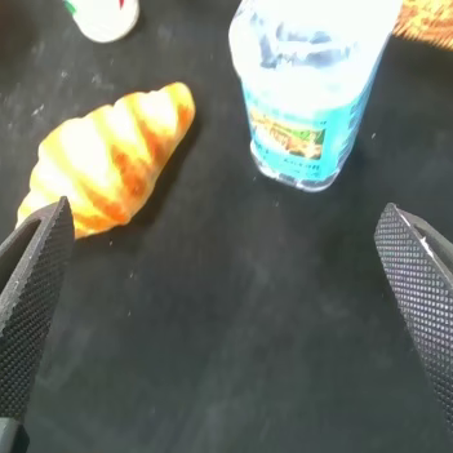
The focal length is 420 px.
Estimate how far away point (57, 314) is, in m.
0.289
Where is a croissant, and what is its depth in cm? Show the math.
Pixel: (111, 154)
Opposite edges: (57, 127), (155, 184)
Apparent span = sqrt((155 - 57)^2 + (184 - 127)^2) = 113 px
True span ≈ 7.5 cm
Depth = focal length * true span / apparent span = 420 * 7.5 / 113 = 27.9 cm
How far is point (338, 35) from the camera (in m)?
0.154
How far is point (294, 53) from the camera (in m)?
0.160
